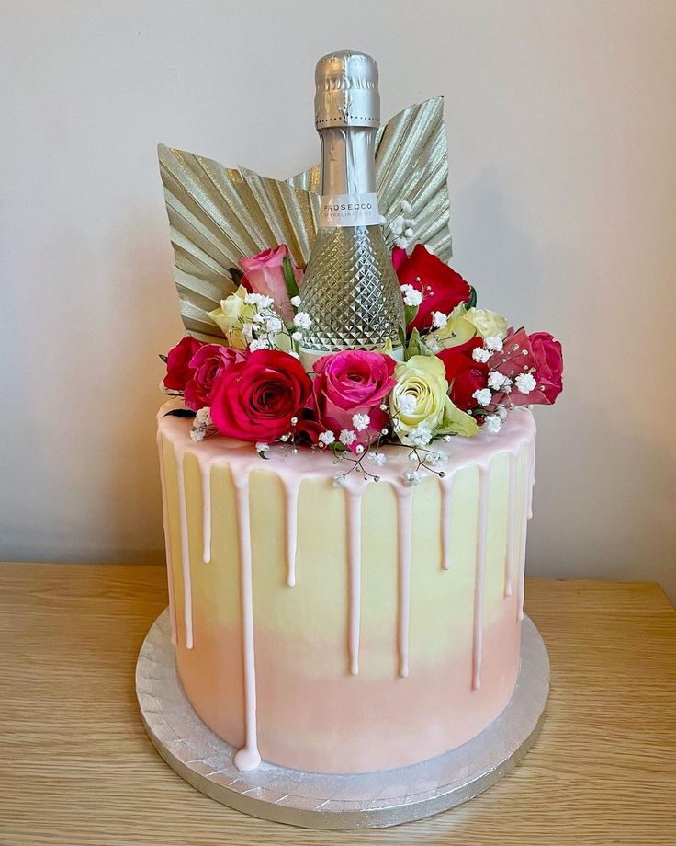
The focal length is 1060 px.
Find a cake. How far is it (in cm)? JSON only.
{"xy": [344, 470], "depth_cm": 58.5}
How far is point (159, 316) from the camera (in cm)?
84.6
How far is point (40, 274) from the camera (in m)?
0.844
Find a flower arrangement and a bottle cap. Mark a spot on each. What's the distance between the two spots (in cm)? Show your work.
Flower arrangement: at (360, 382), depth: about 57.3 cm
Bottle cap: at (346, 90), depth: about 57.9 cm
Offset across the image: about 16.0 cm
Depth offset = 57.9 - 57.3 = 0.6 cm
Straight-line distance = sqrt(offset across the image^2 + depth offset^2) = sqrt(16.0^2 + 0.6^2) = 16.0 cm
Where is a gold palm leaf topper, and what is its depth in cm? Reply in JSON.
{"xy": [290, 207], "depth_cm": 71.4}
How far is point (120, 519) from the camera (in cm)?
90.9
